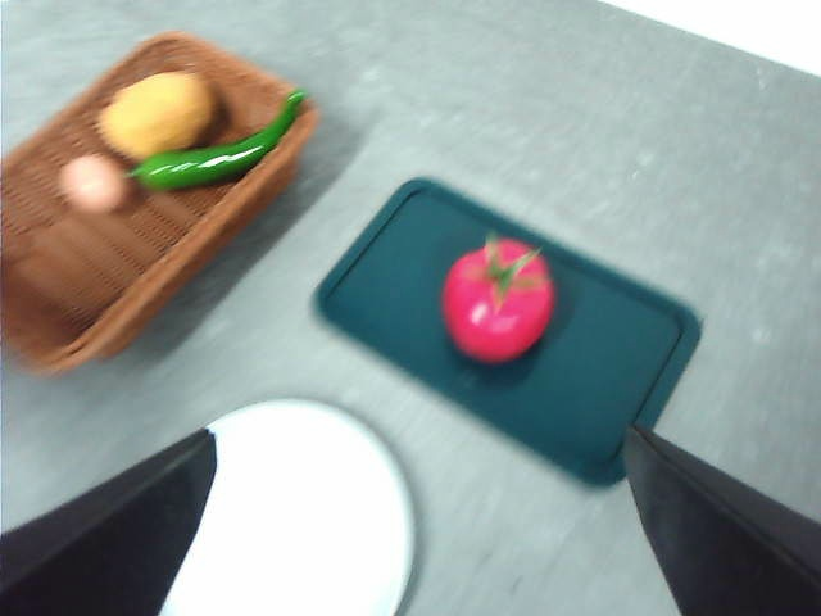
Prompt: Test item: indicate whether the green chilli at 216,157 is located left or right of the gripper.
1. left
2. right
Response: 1

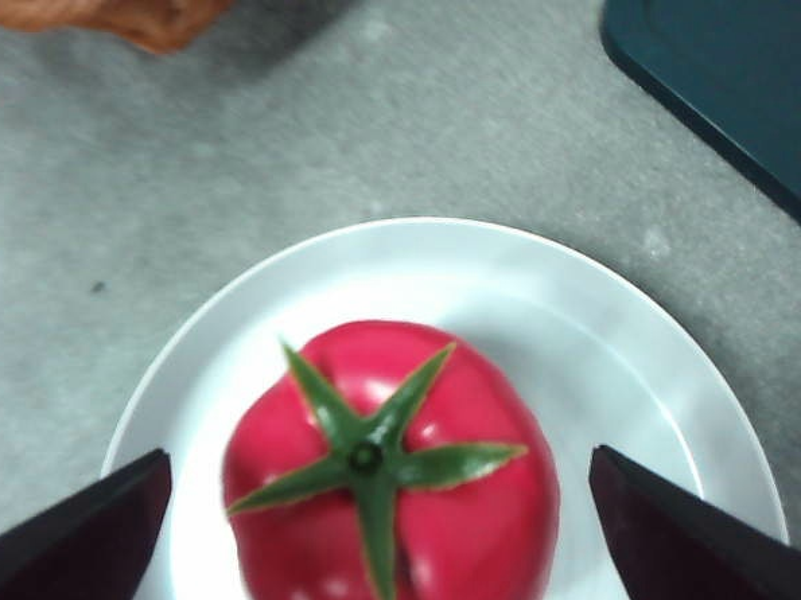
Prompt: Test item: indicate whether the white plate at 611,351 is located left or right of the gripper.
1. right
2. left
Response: 1

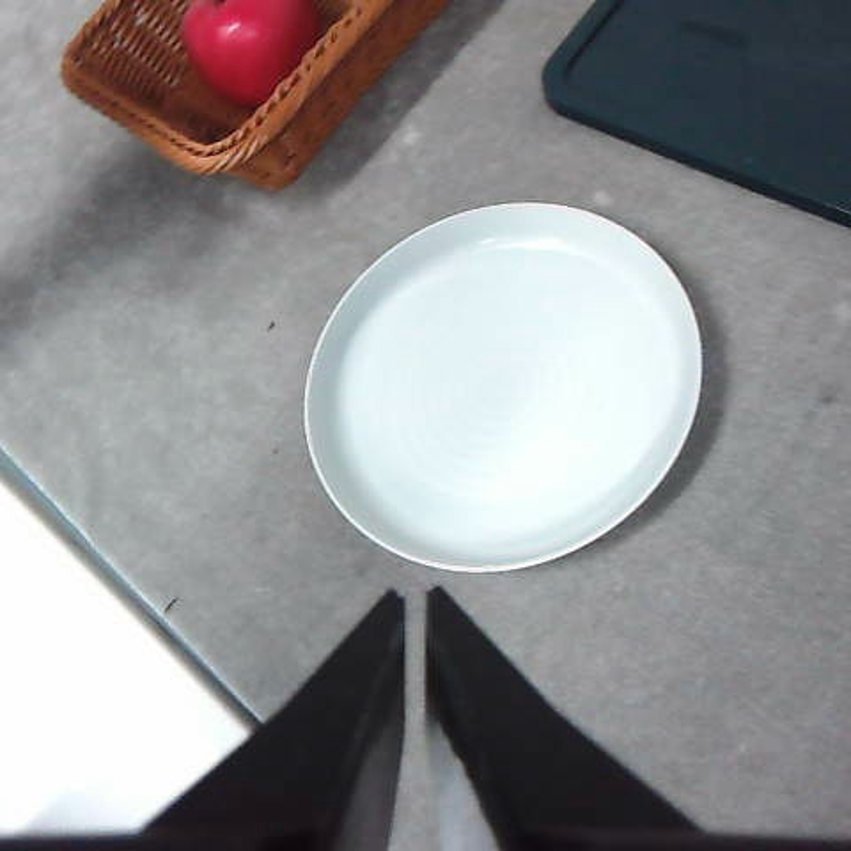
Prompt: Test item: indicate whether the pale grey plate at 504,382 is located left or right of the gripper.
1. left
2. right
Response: 2

